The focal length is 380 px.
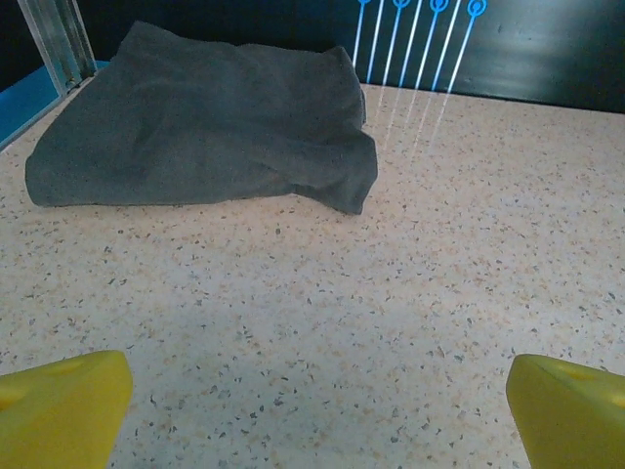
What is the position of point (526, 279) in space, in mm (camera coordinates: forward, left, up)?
(235, -134, -29)

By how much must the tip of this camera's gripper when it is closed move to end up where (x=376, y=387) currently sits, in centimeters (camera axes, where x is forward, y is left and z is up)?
(8.8, -2.9, -3.9)

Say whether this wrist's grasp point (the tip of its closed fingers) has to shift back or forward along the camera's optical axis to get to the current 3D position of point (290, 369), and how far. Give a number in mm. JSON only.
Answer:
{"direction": "forward", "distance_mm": 91}

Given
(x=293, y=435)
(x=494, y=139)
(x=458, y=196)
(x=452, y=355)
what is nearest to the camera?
(x=293, y=435)

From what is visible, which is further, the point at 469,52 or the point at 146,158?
the point at 469,52

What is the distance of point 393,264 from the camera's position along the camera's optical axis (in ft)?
0.778

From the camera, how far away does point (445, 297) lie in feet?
0.726

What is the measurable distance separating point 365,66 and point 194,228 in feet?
0.931

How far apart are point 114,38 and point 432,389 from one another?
0.475 meters

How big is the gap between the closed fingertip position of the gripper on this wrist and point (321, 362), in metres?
0.099

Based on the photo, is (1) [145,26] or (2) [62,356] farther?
(1) [145,26]

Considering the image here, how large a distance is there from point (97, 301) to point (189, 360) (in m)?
0.065

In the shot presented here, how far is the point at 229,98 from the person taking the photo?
318 millimetres

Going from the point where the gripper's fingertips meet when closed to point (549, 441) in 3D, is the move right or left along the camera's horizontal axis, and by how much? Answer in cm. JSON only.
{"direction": "right", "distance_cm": 4.8}

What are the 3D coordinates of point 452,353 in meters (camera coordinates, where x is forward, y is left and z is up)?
(0.196, -0.073, -0.062)

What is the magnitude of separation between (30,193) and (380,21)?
347 millimetres

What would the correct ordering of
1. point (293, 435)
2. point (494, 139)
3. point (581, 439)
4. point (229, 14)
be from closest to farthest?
1. point (581, 439)
2. point (293, 435)
3. point (494, 139)
4. point (229, 14)

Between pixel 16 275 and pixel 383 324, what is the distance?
207 millimetres

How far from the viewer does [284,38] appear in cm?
40.7

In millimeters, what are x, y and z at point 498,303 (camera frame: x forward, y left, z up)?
(221, -109, -41)

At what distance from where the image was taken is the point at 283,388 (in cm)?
17.7

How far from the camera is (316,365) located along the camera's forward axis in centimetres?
18.6

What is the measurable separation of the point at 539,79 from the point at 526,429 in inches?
17.07

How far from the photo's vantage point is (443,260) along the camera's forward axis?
24.2cm

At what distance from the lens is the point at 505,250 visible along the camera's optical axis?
0.830 ft

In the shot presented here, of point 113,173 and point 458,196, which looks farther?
point 458,196

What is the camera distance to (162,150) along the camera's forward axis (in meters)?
0.253
